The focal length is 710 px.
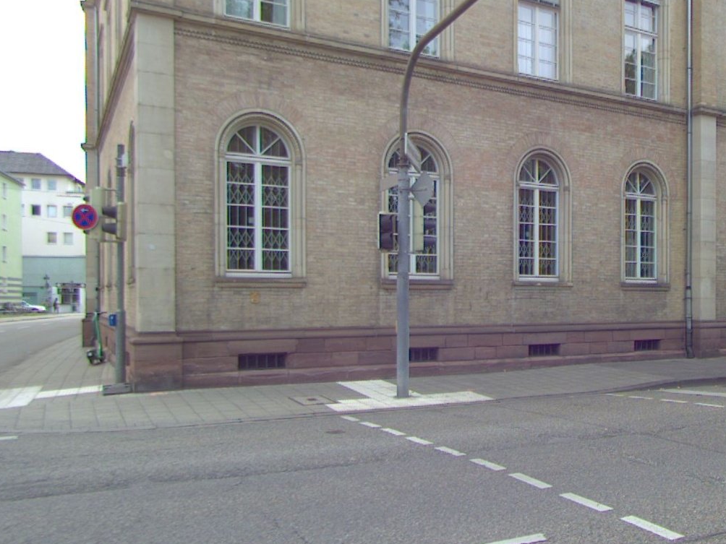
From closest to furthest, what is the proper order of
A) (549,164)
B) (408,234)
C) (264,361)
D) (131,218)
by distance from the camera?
(131,218)
(264,361)
(408,234)
(549,164)

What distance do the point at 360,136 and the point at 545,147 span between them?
4310 millimetres

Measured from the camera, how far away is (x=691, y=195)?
1658cm

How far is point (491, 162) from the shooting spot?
14748 mm

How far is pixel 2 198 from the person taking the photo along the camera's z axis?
71920mm

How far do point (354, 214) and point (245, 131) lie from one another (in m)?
2.37

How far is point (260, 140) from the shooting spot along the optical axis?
13517 millimetres

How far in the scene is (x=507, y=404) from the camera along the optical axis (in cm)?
1038

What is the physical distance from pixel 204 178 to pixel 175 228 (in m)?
0.94

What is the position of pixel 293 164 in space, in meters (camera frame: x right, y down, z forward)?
(-1.18, -1.85, 13.23)

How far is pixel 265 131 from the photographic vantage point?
44.6ft

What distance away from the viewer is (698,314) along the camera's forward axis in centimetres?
1644

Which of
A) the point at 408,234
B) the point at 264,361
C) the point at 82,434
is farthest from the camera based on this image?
the point at 408,234

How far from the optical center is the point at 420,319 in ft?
46.1

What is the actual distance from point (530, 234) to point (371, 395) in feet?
19.0

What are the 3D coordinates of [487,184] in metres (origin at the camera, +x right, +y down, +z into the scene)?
(2.58, -1.75, 14.69)

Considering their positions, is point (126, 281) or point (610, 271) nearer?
point (126, 281)

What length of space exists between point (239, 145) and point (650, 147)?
378 inches

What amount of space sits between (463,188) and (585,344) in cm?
446

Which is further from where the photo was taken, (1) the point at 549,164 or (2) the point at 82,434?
(1) the point at 549,164

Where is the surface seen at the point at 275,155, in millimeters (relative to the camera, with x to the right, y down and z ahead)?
(-1510, -1993, 13315)

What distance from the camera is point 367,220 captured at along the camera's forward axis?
1372cm

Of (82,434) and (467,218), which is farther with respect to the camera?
(467,218)
